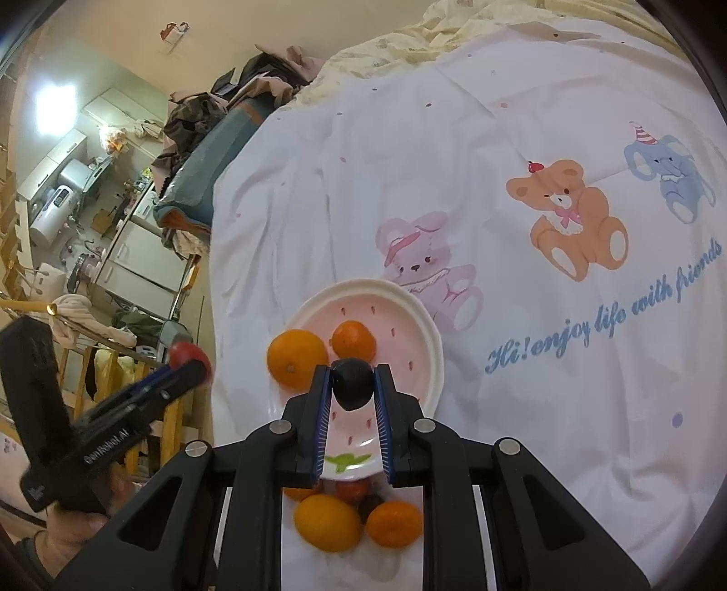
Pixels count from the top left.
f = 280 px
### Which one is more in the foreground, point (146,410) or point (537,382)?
Point (146,410)

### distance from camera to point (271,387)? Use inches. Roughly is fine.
12 in

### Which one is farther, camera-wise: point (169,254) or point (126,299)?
Point (169,254)

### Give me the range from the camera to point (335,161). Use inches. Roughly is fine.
15 in

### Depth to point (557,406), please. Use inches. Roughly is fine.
6 in

